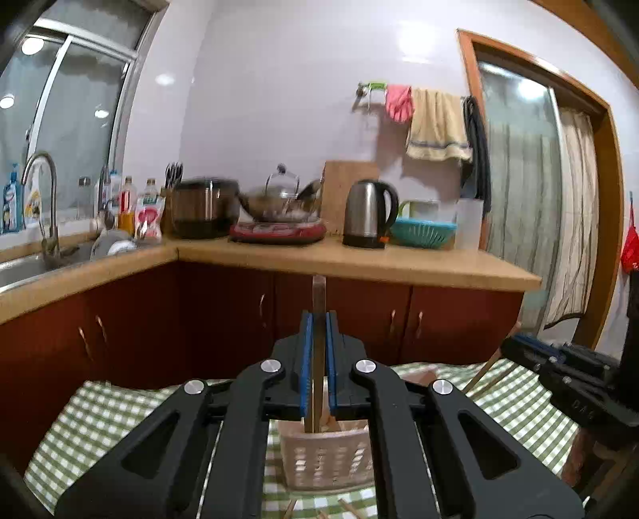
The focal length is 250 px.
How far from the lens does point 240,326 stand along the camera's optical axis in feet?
2.352

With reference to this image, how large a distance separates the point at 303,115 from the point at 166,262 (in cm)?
93.1

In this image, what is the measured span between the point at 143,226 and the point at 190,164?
61.6 centimetres

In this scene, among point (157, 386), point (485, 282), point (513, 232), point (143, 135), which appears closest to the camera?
point (485, 282)

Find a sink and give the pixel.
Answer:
[24,268]

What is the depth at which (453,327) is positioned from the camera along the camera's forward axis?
0.586 meters

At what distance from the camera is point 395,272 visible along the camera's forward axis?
57.6 cm

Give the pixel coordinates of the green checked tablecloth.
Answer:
(100, 415)

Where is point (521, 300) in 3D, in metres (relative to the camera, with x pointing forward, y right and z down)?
(0.526, 0.582, 0.120)

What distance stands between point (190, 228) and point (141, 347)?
0.462 meters

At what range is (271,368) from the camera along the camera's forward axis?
76 millimetres

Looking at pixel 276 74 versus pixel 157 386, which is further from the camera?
pixel 276 74

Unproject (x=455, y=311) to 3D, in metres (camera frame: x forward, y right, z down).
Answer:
(0.576, 0.361, 0.143)

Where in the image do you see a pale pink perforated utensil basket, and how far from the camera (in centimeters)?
[326, 455], 17.4 centimeters

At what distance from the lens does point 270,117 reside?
112.2cm

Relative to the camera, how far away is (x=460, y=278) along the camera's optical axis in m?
0.542

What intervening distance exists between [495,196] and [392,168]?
718 millimetres

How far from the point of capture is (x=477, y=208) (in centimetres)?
79.4

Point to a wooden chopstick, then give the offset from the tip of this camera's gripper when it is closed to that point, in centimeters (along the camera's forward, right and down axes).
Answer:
(318, 319), offset (-1.7, 0.0, -0.6)

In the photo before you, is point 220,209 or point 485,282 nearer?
point 485,282

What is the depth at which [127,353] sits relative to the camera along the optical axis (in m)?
0.489
